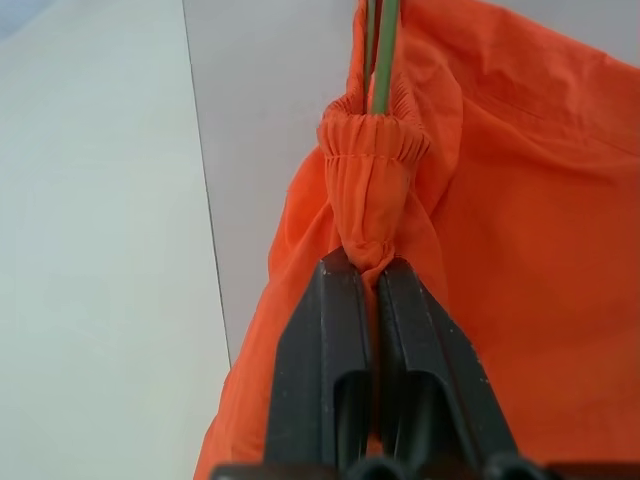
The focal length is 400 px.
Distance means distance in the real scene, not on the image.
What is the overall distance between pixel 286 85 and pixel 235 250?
16.2 centimetres

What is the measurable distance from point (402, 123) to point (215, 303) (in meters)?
0.29

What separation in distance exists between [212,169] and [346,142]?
0.32m

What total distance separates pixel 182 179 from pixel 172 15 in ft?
0.79

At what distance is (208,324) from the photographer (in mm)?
335

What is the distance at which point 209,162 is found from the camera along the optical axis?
38.7cm

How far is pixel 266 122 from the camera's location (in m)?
0.37

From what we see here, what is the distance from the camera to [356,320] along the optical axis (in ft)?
0.22

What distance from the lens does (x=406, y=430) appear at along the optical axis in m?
0.07

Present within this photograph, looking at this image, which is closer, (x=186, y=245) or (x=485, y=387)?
(x=485, y=387)

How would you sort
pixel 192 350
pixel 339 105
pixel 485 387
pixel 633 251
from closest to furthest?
pixel 485 387, pixel 339 105, pixel 633 251, pixel 192 350

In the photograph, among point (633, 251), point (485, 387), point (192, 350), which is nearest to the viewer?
point (485, 387)

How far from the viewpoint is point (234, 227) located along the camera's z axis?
0.35 m

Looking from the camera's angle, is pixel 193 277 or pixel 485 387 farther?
pixel 193 277

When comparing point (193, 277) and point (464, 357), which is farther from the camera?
point (193, 277)

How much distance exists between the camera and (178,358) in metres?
0.34

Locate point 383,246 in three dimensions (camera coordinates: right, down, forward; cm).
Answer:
(1.3, 0.1, 8.1)

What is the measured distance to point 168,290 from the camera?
36.6 centimetres

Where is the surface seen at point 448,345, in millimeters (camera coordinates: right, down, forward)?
(22, 18, 66)

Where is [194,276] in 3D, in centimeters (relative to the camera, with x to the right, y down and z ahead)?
(-11.4, 3.2, 35.7)

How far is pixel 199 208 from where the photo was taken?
0.38 m

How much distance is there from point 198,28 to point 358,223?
472mm
